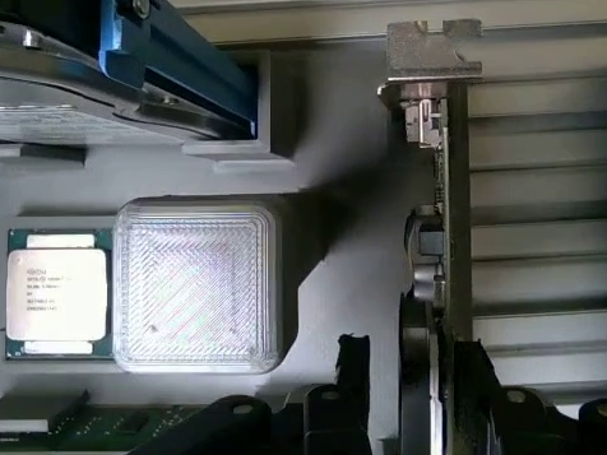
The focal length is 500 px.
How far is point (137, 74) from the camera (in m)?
0.104
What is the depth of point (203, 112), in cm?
15.9
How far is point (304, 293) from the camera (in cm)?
21.9
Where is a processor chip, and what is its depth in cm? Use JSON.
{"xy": [56, 286], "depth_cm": 20.8}
